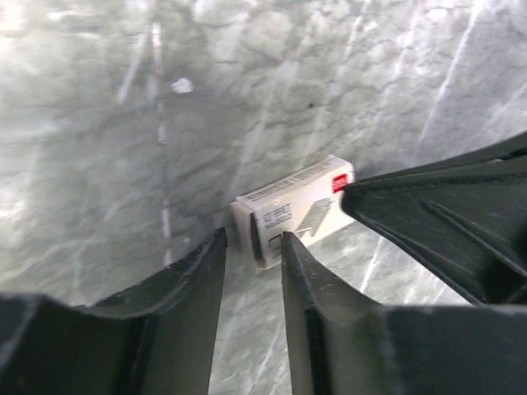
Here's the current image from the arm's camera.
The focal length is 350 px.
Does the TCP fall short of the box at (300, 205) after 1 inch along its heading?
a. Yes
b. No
b
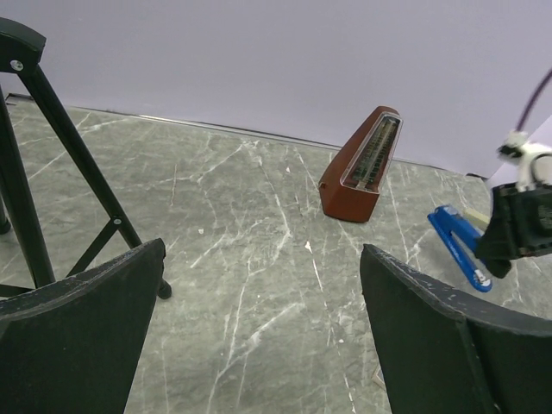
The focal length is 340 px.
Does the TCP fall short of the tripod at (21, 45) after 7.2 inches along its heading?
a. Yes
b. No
b
